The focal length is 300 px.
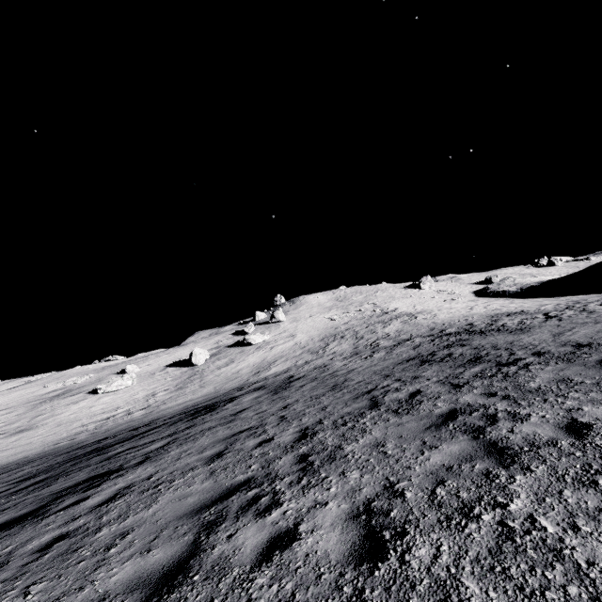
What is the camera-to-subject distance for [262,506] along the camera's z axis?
4.14 metres

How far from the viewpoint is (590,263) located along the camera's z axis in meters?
75.4

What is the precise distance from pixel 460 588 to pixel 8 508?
10.2 m

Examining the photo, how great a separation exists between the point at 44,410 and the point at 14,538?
32.6m

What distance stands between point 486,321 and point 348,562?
2300 centimetres

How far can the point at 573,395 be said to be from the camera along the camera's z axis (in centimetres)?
516

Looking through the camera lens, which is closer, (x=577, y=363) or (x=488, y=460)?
(x=488, y=460)

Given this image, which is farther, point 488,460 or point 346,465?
point 346,465

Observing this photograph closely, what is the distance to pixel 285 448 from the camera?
639 centimetres

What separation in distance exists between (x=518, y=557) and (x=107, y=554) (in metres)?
4.73

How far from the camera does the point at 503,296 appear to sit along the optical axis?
5088 centimetres

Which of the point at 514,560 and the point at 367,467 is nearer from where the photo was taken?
the point at 514,560

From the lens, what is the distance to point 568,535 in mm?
2406

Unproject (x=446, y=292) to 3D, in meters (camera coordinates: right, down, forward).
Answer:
(29.03, -1.78, 60.12)

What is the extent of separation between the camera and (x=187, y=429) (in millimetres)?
11898

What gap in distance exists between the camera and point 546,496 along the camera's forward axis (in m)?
2.91

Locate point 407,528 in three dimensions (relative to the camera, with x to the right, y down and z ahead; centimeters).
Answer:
(105, 224, 297)

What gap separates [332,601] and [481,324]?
2236 cm

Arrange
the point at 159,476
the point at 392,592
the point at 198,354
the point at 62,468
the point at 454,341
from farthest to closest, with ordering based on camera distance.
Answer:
the point at 198,354 > the point at 454,341 > the point at 62,468 > the point at 159,476 > the point at 392,592

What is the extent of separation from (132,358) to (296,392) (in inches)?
2034

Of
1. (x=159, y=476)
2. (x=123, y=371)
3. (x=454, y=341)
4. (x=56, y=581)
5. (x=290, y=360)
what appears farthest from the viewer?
(x=123, y=371)

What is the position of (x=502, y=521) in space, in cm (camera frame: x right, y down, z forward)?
(183, 200, 273)

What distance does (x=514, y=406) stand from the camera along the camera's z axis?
5.33m
